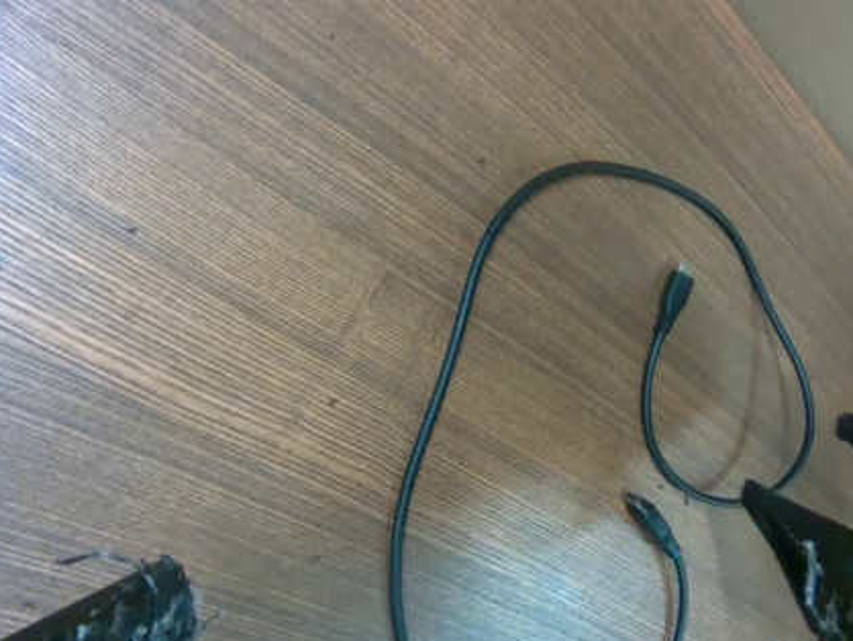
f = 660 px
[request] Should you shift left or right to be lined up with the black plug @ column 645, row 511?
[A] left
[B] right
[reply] B
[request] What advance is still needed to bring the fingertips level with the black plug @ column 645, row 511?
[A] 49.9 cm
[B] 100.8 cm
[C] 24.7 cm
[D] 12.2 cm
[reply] C
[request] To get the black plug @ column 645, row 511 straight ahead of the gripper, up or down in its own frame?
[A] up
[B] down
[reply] B
